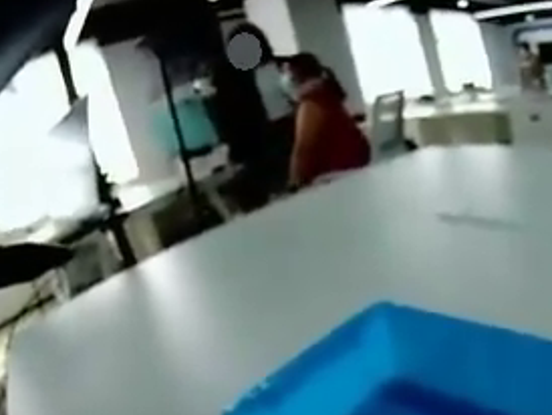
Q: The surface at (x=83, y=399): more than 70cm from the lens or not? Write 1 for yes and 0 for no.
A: 0
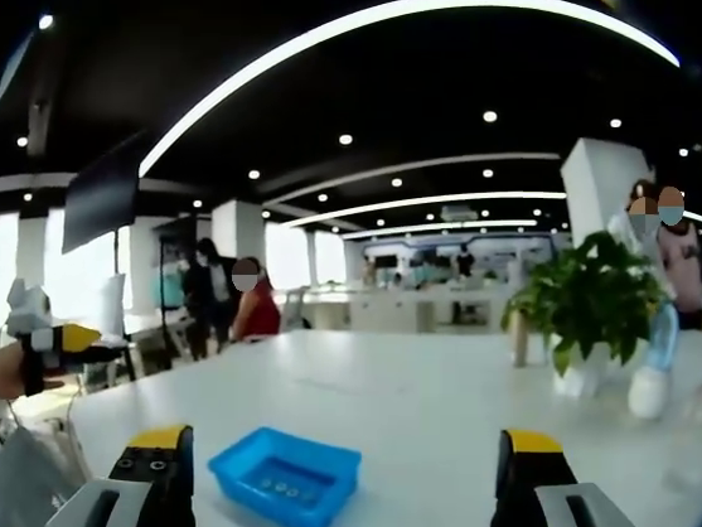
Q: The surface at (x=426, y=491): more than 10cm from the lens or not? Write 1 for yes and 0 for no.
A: 1
